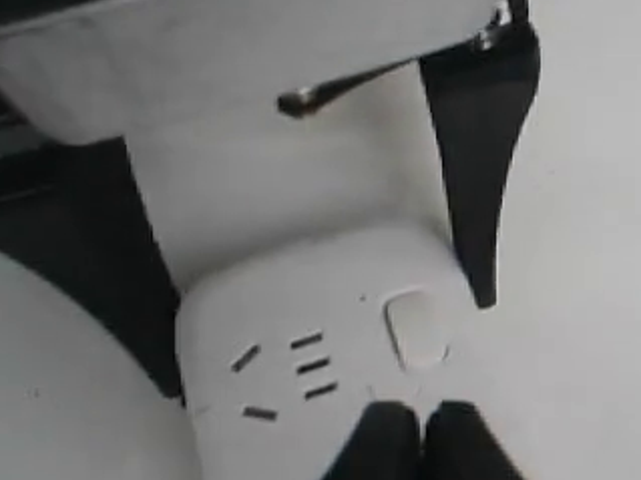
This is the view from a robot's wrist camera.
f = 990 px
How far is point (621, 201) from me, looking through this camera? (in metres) Around 0.278 metres.
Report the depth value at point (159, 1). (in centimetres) Roughly 11.4 centimetres from the viewpoint.
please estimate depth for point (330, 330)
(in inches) Around 9.2 inches.
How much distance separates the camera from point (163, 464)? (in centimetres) About 25.0 centimetres from the camera.
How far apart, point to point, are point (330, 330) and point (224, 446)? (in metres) About 0.036 metres.
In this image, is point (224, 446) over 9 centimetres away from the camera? yep
